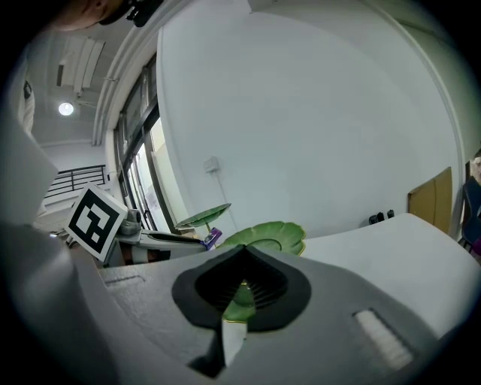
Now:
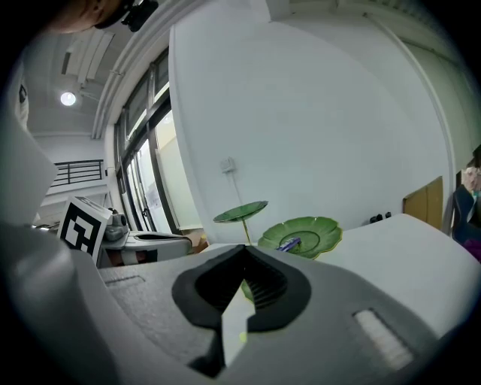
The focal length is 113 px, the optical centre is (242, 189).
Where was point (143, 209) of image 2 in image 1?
[144, 211]
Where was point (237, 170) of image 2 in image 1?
[221, 169]
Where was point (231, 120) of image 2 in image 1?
[213, 118]
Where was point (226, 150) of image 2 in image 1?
[209, 149]
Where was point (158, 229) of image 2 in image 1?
[159, 230]
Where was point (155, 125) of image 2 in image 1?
[150, 128]
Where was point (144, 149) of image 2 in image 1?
[142, 152]
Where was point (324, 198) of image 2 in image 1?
[313, 195]
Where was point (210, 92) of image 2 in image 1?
[192, 92]
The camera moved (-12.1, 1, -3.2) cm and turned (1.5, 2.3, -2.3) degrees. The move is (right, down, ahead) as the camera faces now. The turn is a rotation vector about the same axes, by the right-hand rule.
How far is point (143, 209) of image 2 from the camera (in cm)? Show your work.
In image 1: (144, 211)
Lens distortion: too large to triangulate
Estimated depth ≈ 173.5 cm
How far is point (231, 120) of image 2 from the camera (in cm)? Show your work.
In image 1: (213, 118)
Lens distortion: too large to triangulate
Estimated depth ≈ 65.6 cm
